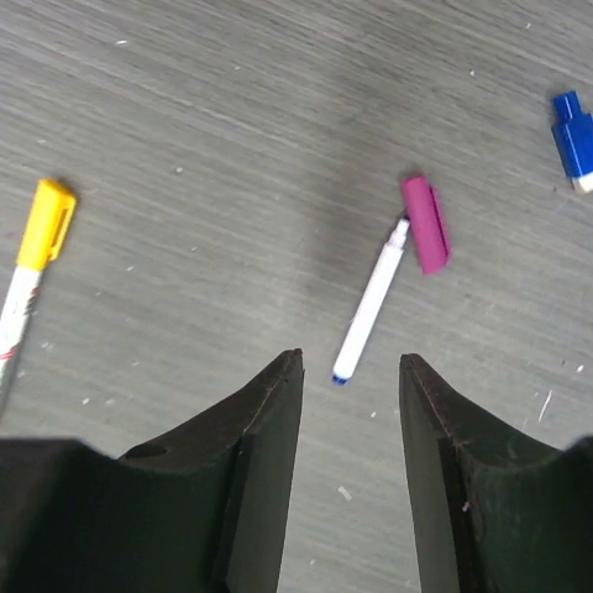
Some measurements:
Q: Which direction, left or right, would you tug the magenta cap located at <430, 235> to get it nearer the middle of the image?
A: left
Q: Which way should I push the magenta cap located at <430, 235> to get it farther from the yellow cap located at <48, 219>: right or left, from the camera's view?
A: right
Q: From the camera's view, is it false that the yellow cap located at <48, 219> is to the left of the gripper?
A: no
